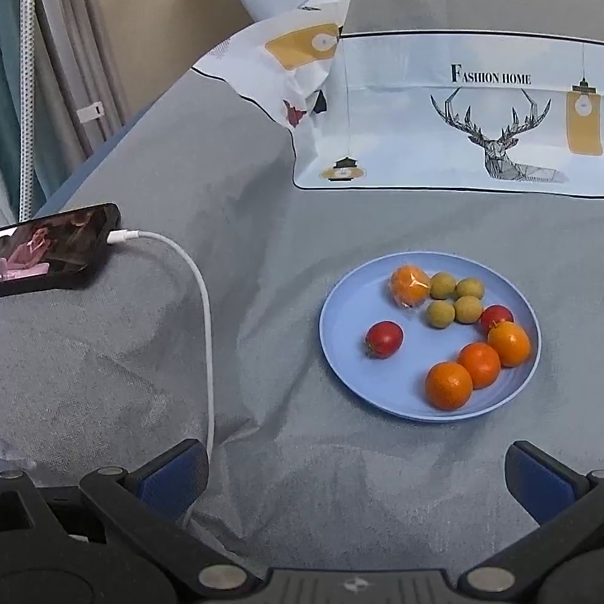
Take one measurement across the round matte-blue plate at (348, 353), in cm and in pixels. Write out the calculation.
True size ≈ 19.4 cm
Edge pixels: (318, 337), (540, 337)
Apparent size = 540 − 318 = 222 px
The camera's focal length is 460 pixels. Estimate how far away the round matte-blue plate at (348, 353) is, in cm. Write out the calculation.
Distance from the camera = focal length × true size ÷ apparent size = 460 × 19.4 ÷ 222 = 40.2 cm
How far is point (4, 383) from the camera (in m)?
0.199
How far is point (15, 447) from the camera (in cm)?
18.7
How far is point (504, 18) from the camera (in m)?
0.538
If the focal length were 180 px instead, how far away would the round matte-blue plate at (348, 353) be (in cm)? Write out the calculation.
Distance from the camera = focal length × true size ÷ apparent size = 180 × 19.4 ÷ 222 = 15.7 cm
